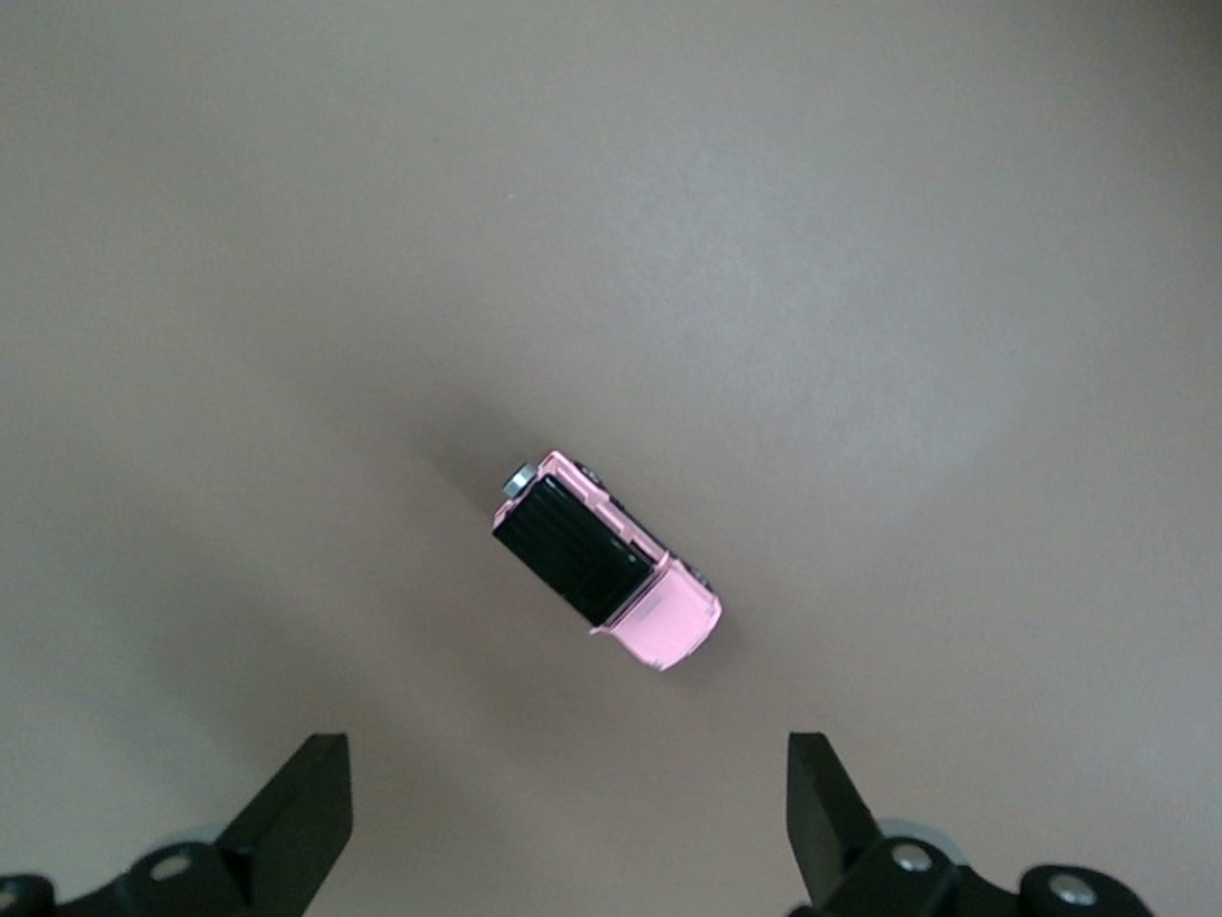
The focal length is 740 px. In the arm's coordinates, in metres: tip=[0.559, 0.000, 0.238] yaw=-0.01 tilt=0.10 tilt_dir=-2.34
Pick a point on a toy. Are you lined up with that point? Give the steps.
Toy: pixel (608, 558)
Where the gripper would land: (624, 527)
Offset right in the image ≈ -0.008 m
Offset up in the image ≈ -0.012 m
Image right, in the arm's axes = (cos(yaw), sin(yaw)) = (cos(-0.01), sin(-0.01)) = (1.000, -0.010)
Image up, in the arm's axes = (-sin(yaw), cos(yaw)) = (0.010, 1.000)
Move = offset right × image right + offset up × image up = -0.008 × (1.000, -0.010) + (-0.012) × (0.010, 1.000) = (-0.008, -0.012) m
Goal = tip + move = (0.559, 0.000) + (-0.008, -0.012) = (0.551, -0.012) m
Length of the move = √((-0.008)² + (-0.012)²) = 0.014 m
Lined up (within 0.02 m)? 0.014 < 0.02, so yes
